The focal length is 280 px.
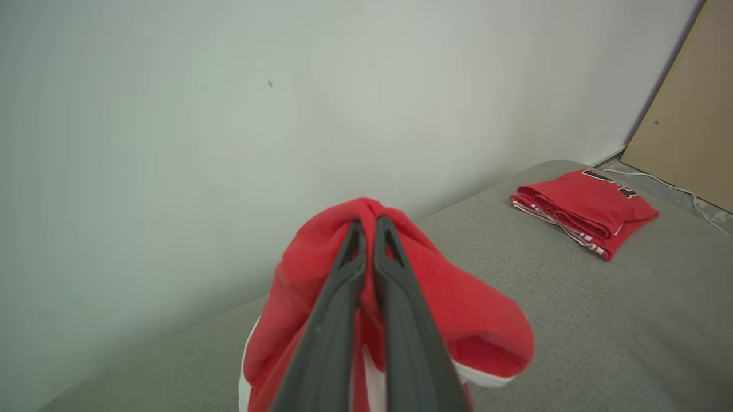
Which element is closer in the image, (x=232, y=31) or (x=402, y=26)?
(x=232, y=31)

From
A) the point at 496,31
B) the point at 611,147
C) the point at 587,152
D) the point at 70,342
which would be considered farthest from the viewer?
the point at 611,147

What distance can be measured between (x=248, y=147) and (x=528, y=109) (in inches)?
25.56

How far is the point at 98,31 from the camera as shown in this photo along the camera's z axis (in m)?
0.260

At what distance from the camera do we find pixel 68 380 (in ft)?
1.353

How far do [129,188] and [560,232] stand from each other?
635 mm

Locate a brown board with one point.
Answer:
(687,114)

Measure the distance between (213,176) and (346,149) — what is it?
0.668 feet

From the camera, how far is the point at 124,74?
0.939 ft

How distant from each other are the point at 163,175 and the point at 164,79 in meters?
0.119

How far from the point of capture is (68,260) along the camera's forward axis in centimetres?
34.0

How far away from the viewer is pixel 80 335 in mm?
393

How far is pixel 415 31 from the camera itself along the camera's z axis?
424 millimetres

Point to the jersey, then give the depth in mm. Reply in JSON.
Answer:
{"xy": [584, 206], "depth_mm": 444}

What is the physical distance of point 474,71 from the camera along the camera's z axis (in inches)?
20.66

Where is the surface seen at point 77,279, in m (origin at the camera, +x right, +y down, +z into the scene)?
(-0.382, 0.113, 0.358)

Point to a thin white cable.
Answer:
[658,180]

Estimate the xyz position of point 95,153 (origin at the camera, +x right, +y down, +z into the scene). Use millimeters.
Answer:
(-301, -48, 305)

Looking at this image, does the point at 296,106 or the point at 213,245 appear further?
the point at 213,245

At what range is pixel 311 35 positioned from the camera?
358 millimetres
